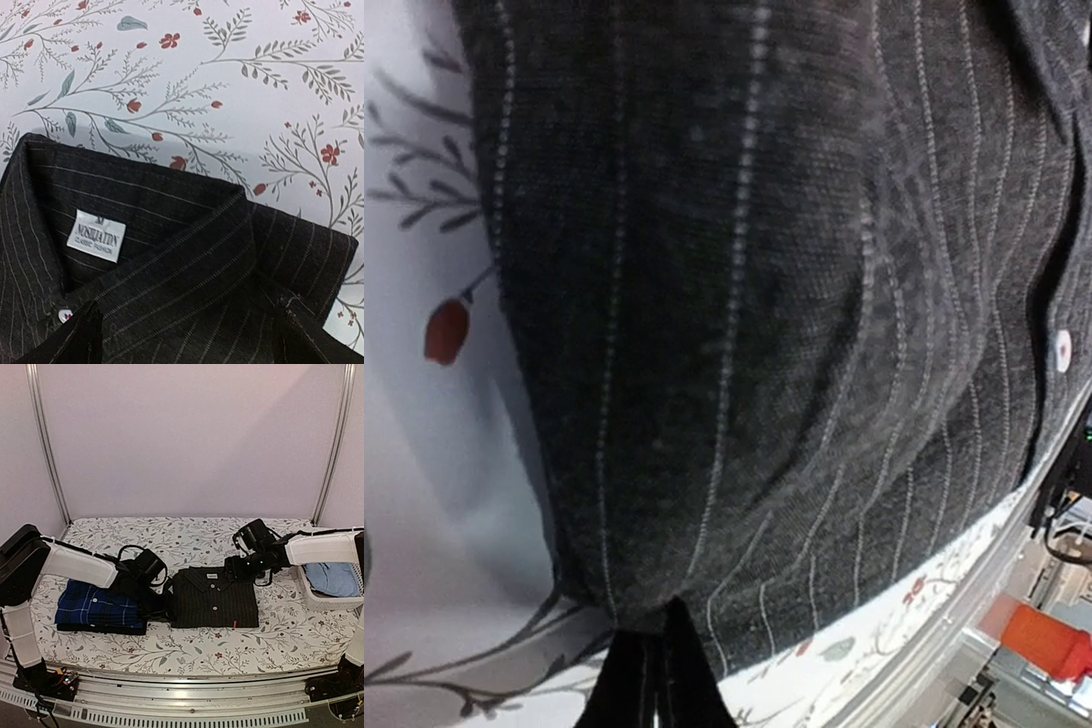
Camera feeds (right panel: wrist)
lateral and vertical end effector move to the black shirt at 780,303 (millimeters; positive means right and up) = 16, 66
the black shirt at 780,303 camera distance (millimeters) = 63
